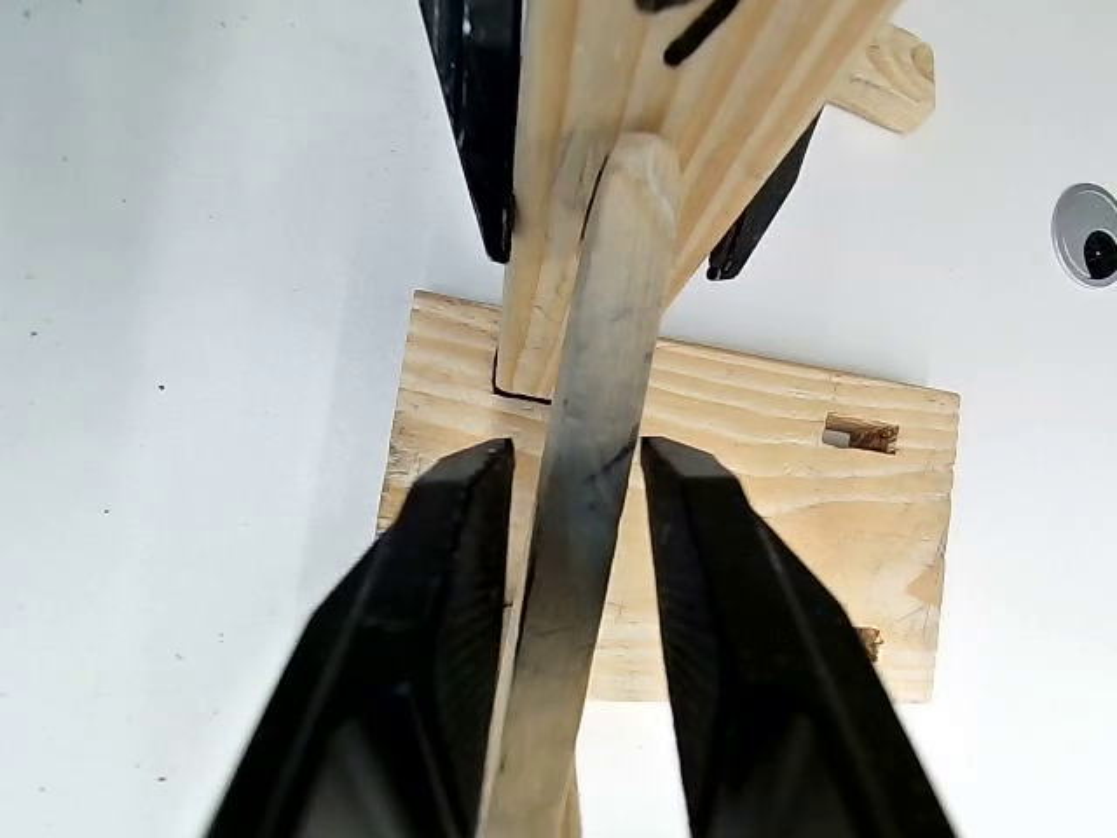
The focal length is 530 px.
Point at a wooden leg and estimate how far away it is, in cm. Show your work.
Position in the image: (634, 222)
Edges: (540, 480), (623, 496)
Apparent size = √((623 − 540)² + (496 − 480)²) = 85 px
Real size ≈ 1.3 cm
Distance from the camera = focal length × real size ÷ apparent size = 530 × 1.3 ÷ 85 = 8.1 cm
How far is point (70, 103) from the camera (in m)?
0.183
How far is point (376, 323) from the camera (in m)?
0.205
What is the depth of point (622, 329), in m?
0.083
